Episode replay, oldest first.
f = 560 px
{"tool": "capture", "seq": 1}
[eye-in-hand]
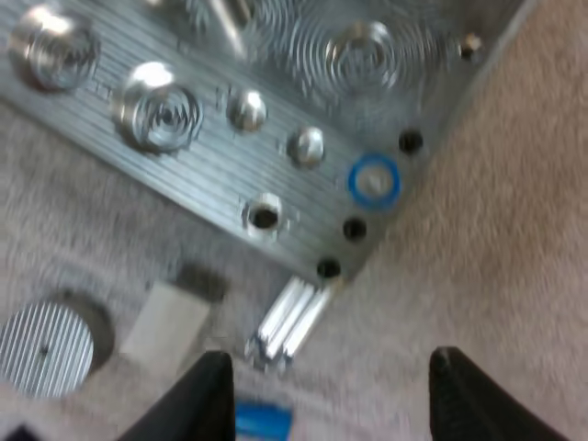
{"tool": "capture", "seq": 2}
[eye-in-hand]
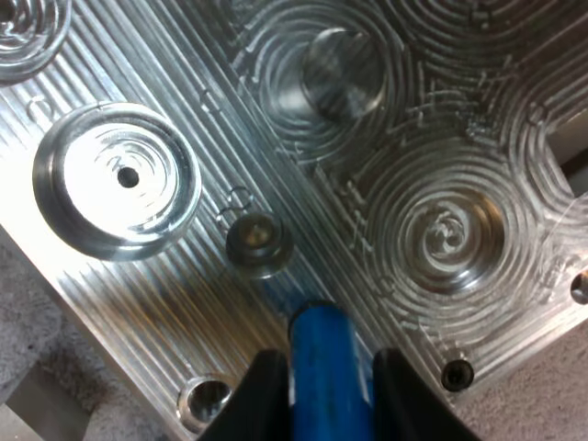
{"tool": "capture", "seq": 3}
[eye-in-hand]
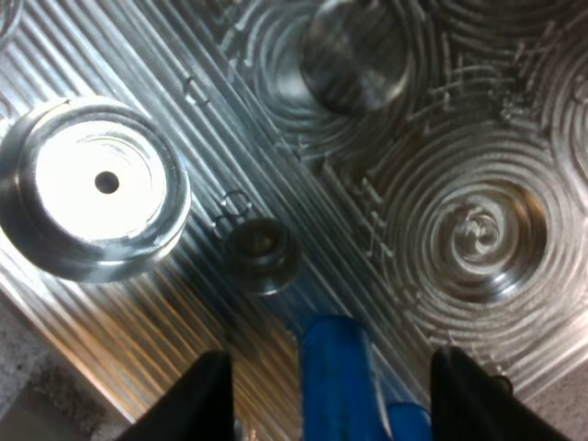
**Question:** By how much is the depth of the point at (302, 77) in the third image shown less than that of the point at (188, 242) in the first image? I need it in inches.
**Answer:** 7.3 in

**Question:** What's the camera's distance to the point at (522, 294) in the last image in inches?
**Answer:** 5.6 in

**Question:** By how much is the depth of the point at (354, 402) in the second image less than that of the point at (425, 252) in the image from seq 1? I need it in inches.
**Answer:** 7.8 in

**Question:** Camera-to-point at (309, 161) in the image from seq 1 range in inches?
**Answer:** 9.7 in

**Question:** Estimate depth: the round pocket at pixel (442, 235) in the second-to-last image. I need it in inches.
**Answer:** 6.3 in

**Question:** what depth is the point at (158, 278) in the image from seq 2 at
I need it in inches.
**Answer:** 5.9 in

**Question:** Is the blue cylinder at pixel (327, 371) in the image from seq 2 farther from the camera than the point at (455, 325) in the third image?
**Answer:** no

